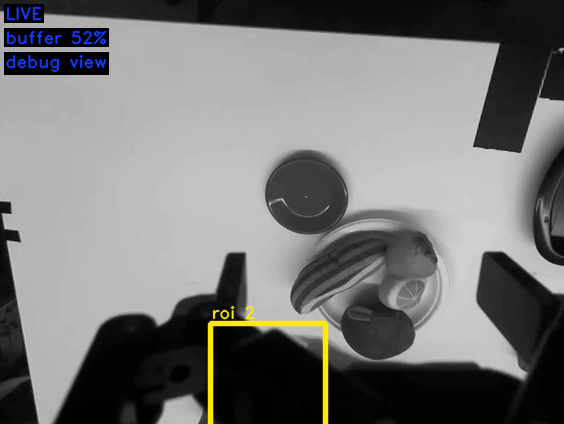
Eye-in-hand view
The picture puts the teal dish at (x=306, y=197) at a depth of 526 millimetres.
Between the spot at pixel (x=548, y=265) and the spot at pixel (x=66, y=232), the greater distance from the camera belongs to the spot at pixel (x=66, y=232).
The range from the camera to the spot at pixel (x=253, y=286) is 591 millimetres.
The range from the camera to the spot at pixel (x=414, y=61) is 459 millimetres.
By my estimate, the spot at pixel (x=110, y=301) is 636 millimetres from the camera.
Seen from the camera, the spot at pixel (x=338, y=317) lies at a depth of 575 millimetres.
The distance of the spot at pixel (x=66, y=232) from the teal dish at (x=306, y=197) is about 346 millimetres.
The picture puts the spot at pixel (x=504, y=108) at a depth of 463 millimetres.
